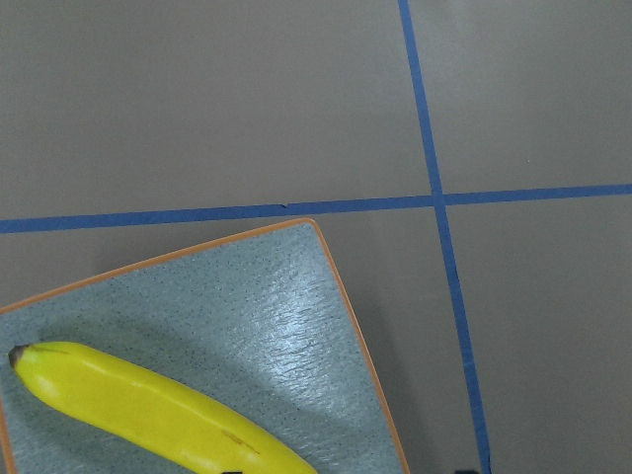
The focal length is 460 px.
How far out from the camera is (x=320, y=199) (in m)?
0.382

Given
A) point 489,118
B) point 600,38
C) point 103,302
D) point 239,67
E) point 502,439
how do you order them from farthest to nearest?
point 600,38 > point 489,118 > point 239,67 > point 502,439 > point 103,302

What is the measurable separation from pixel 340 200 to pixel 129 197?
0.548 feet

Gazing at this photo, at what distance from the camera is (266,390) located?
0.292 meters

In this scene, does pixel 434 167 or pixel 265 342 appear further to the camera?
pixel 434 167

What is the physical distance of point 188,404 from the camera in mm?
258

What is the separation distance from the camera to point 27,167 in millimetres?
346

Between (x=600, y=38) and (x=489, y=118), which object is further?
(x=600, y=38)

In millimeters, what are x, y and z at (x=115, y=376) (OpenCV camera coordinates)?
(-111, 76, 254)

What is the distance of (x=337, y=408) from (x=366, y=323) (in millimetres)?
87

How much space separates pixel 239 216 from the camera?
1.203ft

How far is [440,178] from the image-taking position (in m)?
0.407

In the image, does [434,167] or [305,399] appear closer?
[305,399]

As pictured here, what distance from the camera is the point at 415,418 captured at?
14.00 inches

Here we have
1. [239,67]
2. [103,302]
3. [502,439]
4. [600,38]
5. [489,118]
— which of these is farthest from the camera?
[600,38]

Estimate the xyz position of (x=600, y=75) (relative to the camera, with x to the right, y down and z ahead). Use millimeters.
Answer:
(291, -167, 466)

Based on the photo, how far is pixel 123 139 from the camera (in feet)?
1.194

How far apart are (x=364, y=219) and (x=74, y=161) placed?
0.767 feet

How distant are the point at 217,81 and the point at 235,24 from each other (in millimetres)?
59

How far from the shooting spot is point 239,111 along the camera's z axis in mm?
387

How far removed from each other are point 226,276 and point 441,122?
0.818ft

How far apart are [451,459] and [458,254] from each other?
0.536 ft

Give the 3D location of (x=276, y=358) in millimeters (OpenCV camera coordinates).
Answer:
(-25, 77, 294)
